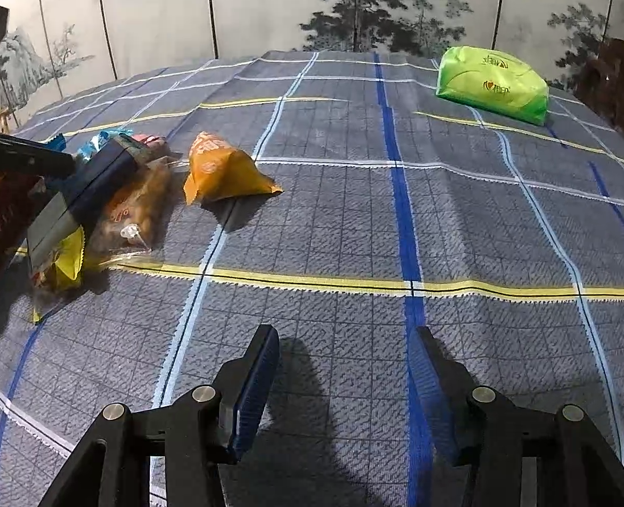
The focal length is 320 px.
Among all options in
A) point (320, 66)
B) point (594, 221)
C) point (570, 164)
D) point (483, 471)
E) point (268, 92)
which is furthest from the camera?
point (320, 66)

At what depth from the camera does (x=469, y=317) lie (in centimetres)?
13.1

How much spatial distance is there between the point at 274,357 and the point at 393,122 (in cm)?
23.8

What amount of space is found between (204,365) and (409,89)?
1.197 feet

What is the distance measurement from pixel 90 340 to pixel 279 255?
0.114 m

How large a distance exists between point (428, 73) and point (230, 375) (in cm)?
47.2

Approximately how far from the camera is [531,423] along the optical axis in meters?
0.058

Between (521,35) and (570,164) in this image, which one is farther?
(521,35)

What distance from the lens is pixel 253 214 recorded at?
0.188 m

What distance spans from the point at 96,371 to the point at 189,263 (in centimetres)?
7.8

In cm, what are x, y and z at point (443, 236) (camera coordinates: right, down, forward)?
(7.3, -0.9, 16.6)

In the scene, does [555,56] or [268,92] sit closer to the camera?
[268,92]

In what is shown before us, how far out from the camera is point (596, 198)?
0.190 metres

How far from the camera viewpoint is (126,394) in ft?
0.375

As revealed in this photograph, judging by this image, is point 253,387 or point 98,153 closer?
point 253,387

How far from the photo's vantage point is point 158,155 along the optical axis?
22.7cm

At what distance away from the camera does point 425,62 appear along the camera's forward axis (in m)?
0.443

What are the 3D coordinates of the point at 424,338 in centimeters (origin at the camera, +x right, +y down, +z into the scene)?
(3.8, 3.0, 10.2)

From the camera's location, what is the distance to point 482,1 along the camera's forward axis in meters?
0.686

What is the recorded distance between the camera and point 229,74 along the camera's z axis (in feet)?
1.386

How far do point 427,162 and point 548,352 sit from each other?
15.8cm

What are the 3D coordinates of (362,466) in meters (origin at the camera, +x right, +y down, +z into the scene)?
(0.016, 0.076, 0.094)

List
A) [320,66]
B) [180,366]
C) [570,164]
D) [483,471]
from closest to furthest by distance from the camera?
[483,471] < [180,366] < [570,164] < [320,66]
